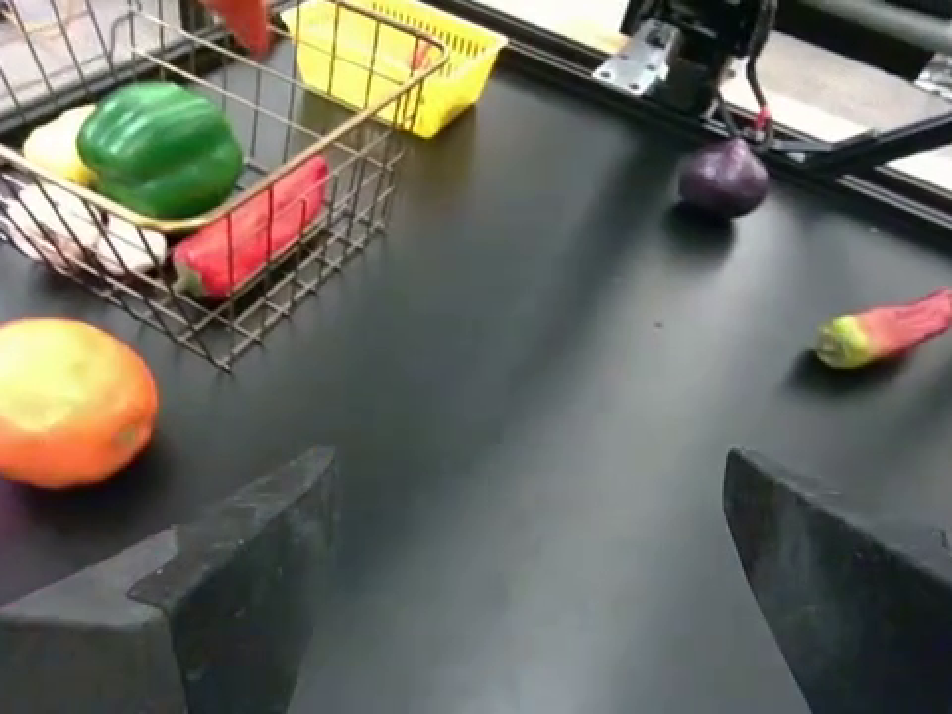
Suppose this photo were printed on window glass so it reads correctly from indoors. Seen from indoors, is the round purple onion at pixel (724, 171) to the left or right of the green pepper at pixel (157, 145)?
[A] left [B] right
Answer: B
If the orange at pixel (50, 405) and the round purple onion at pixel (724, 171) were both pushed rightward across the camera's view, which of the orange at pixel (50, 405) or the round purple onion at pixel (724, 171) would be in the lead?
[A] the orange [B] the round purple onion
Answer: B
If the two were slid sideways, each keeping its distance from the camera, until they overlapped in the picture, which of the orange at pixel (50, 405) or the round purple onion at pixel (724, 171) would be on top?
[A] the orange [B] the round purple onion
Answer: A
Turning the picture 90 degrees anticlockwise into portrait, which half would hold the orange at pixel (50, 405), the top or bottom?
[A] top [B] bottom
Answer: B
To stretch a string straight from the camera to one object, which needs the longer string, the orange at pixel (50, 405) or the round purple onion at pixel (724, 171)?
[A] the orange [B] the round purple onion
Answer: B
